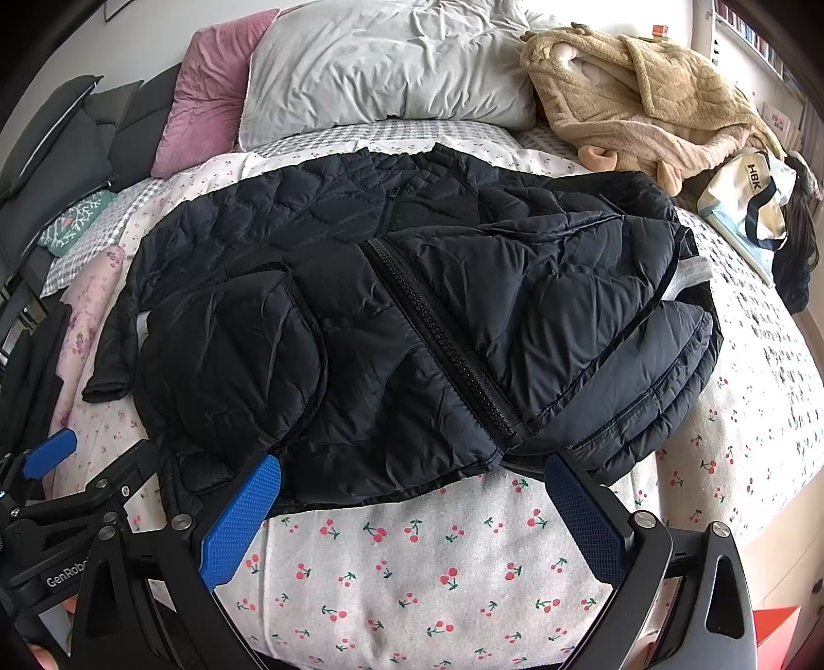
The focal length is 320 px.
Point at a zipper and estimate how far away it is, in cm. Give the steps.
Location: (430, 319)
Opposite edges: (430, 350), (460, 330)
Span in pixels = √((460 − 430)² + (350 − 330)²) = 36 px
Physical span ≈ 1.7 cm
Distance = focal length × physical span ÷ span in pixels = 320 × 1.7 ÷ 36 = 15.1 cm
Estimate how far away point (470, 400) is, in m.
0.15
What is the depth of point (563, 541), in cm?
16.8
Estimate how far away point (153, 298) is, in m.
0.33
